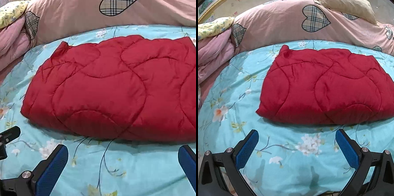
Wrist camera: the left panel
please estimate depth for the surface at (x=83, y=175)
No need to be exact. The surface at (x=83, y=175) has a depth from the camera of 10 in.
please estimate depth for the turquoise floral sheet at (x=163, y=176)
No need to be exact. The turquoise floral sheet at (x=163, y=176) has a depth from the camera of 7 in.
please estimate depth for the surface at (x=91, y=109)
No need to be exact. The surface at (x=91, y=109) has a depth from the camera of 10 in.
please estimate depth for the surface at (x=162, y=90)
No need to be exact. The surface at (x=162, y=90) has a depth from the camera of 9 in.
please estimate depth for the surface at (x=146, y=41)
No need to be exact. The surface at (x=146, y=41) has a depth from the camera of 13 in.
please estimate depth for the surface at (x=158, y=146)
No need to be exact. The surface at (x=158, y=146) has a depth from the camera of 9 in.
